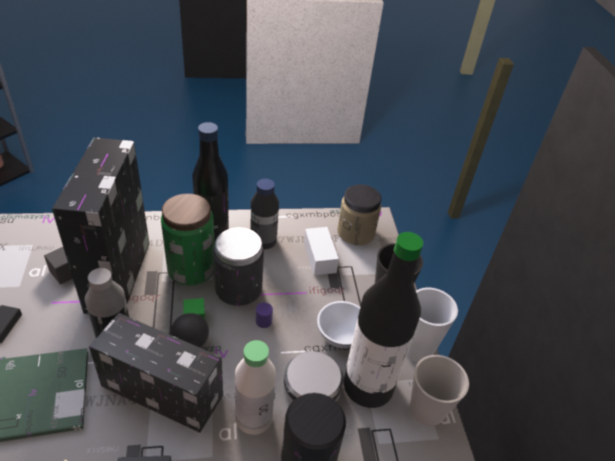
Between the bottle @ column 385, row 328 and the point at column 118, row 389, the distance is 384 millimeters.
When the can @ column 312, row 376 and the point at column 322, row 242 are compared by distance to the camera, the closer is the can @ column 312, row 376.
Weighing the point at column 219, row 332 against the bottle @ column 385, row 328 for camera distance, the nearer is the bottle @ column 385, row 328.
